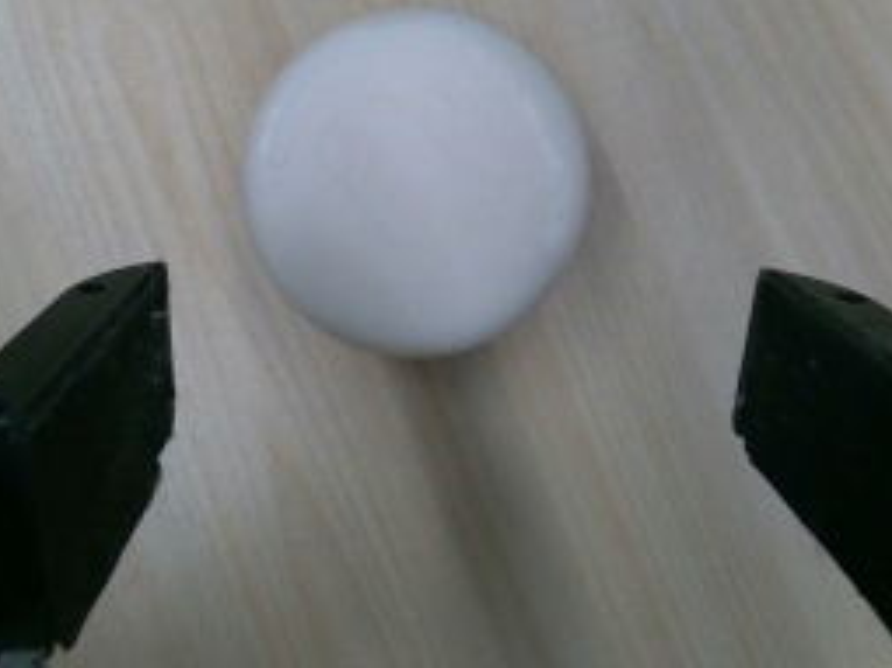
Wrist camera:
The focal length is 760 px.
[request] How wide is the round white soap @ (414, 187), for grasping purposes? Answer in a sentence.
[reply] The round white soap @ (414, 187) has a width of 2.5 inches.
